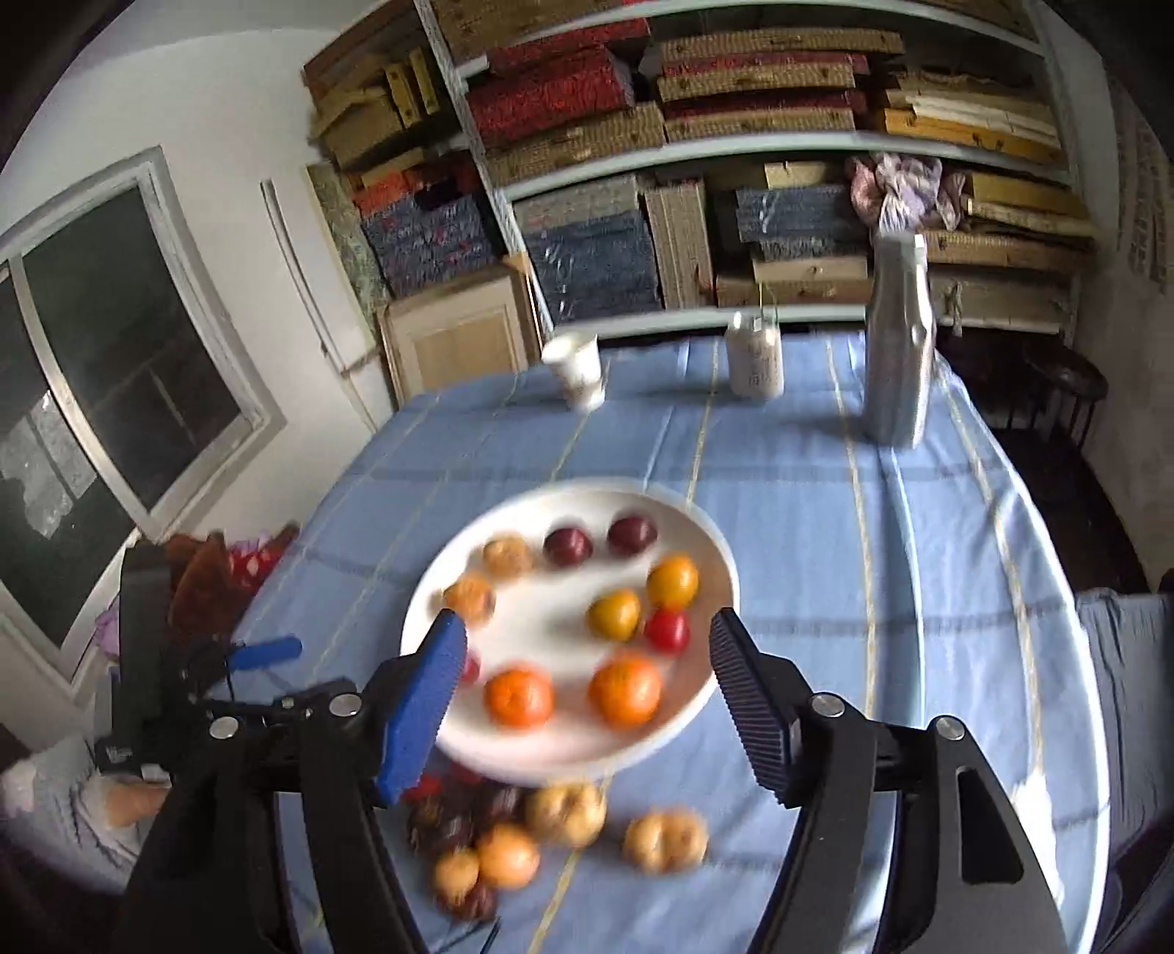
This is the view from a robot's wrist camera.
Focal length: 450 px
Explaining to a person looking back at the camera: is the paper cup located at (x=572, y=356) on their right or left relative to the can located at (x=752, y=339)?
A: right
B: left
A: right
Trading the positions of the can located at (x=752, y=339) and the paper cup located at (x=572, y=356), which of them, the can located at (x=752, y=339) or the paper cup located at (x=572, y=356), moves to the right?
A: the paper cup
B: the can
A: the paper cup
